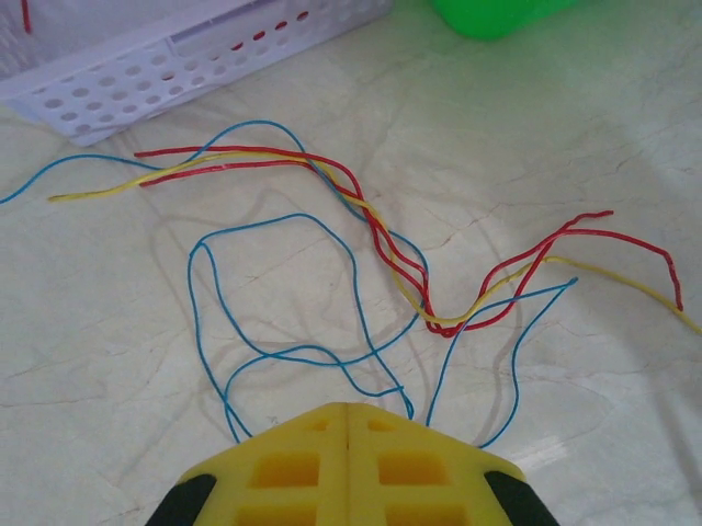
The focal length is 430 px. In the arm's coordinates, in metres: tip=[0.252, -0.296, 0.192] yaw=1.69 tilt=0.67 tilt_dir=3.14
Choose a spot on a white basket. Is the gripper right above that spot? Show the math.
White basket: at (101, 66)
Going straight down, the gripper lands at: (319, 382)
Error right in the picture ≈ -0.113 m
Error up in the picture ≈ 0.159 m
Picture right, in the arm's axes = (cos(yaw), sin(yaw)) = (cos(1.69), sin(1.69)) = (-0.119, 0.993)
Picture up, in the arm's axes = (-sin(yaw), cos(yaw)) = (-0.993, -0.119)
Move = error right × picture right + error up × picture up = -0.113 × (-0.119, 0.993) + 0.159 × (-0.993, -0.119) = (-0.144, -0.131) m
Goal = tip + move = (0.252, -0.296) + (-0.144, -0.131) = (0.108, -0.427) m
Length of the move = √((-0.144)² + (-0.131)²) = 0.195 m
Lined up (within 0.02 m)? 0.195 ≥ 0.02, so no
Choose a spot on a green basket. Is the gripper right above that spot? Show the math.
Green basket: at (478, 19)
Going straight down, the gripper lands at: (319, 382)
Error right in the picture ≈ 0.101 m
Error up in the picture ≈ 0.229 m
Picture right, in the arm's axes = (cos(yaw), sin(yaw)) = (cos(1.69), sin(1.69)) = (-0.119, 0.993)
Picture up, in the arm's axes = (-sin(yaw), cos(yaw)) = (-0.993, -0.119)
Move = error right × picture right + error up × picture up = 0.101 × (-0.119, 0.993) + 0.229 × (-0.993, -0.119) = (-0.239, 0.073) m
Goal = tip + move = (0.252, -0.296) + (-0.239, 0.073) = (0.013, -0.223) m
Length of the move = √((-0.239)² + 0.073²) = 0.250 m
Lined up (within 0.02 m)? 0.250 ≥ 0.02, so no
